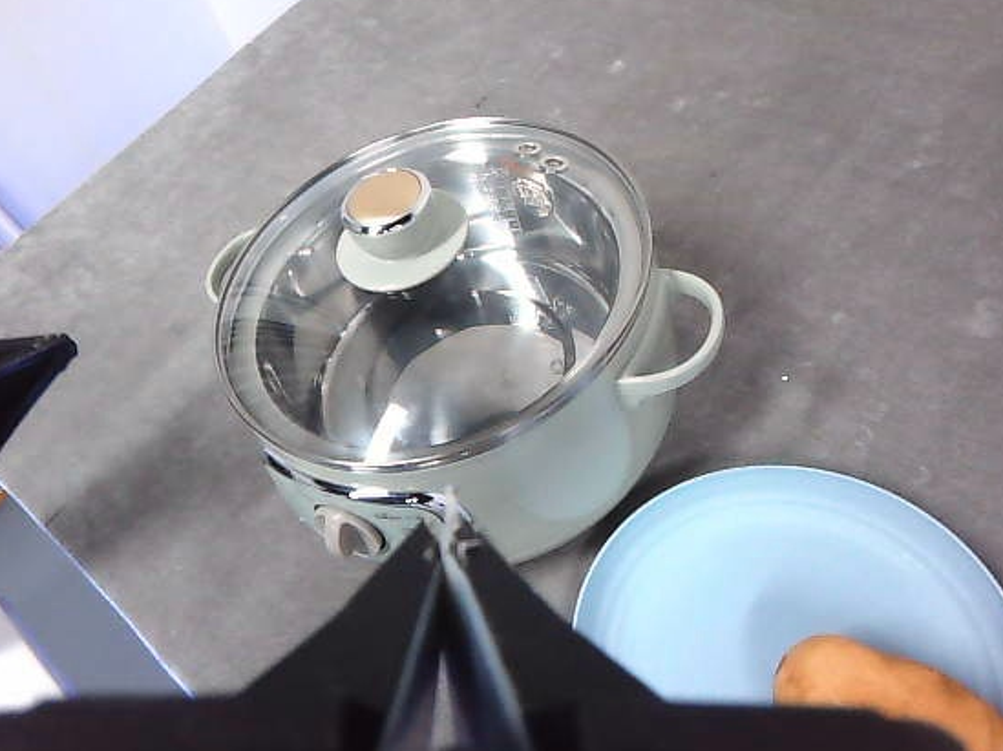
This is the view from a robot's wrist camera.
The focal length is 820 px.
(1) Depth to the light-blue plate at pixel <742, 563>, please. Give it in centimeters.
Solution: Approx. 43.2 cm
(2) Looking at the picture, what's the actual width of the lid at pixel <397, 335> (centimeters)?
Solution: Approx. 23.4 cm
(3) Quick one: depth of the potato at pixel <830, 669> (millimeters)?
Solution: Approx. 345 mm
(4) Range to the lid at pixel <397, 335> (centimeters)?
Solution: Approx. 53.9 cm
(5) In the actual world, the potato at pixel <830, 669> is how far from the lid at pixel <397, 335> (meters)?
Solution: Approx. 0.311 m
